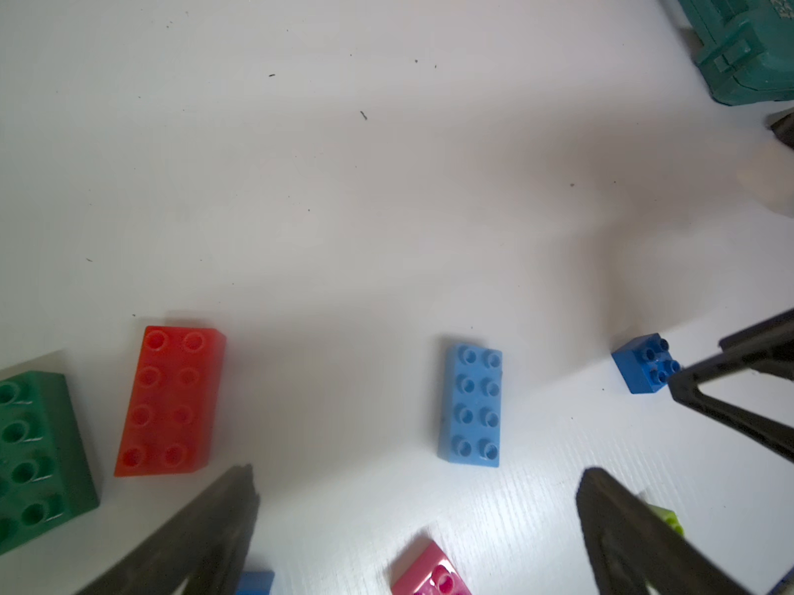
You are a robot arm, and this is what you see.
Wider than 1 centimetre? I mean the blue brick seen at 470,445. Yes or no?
Yes
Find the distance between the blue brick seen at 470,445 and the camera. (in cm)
18.5 centimetres
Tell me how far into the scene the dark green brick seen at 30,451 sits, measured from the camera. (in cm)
14.1 centimetres
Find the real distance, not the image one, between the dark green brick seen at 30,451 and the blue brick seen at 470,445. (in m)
0.200 metres
